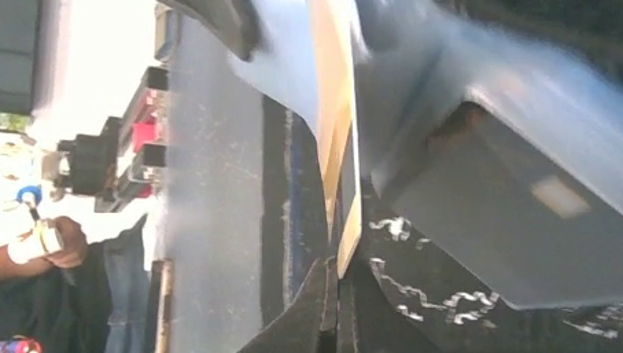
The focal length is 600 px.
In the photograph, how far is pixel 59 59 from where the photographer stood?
2.229 meters

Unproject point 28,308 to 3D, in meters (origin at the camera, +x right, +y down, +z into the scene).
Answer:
(-0.524, 0.245, 1.127)

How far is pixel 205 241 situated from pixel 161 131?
315mm

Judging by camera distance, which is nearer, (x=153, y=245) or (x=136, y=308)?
(x=153, y=245)

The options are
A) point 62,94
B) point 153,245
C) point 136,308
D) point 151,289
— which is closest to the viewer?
point 151,289

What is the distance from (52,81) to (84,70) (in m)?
0.115

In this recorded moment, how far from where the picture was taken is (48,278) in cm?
114.4

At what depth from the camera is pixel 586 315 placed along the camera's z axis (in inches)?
6.90

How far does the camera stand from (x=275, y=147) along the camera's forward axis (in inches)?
16.92

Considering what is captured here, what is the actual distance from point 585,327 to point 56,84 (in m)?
2.296

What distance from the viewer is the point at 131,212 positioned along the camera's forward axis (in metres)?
1.071

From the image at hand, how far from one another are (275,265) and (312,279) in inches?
11.36

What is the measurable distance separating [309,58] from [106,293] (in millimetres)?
1090

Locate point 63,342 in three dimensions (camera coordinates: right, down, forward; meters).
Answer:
(-0.441, 0.297, 1.080)

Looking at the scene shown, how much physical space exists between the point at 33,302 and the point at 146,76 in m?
0.543

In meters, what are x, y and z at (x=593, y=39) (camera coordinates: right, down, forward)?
(0.089, -0.043, 0.183)

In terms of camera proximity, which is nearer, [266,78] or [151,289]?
[266,78]

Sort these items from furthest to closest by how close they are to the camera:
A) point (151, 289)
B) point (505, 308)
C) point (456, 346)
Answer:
point (151, 289)
point (456, 346)
point (505, 308)

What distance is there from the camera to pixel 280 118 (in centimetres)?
42.2

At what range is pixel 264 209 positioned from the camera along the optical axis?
1.439 ft

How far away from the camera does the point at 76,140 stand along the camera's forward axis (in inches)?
42.18

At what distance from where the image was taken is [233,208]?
19.93 inches
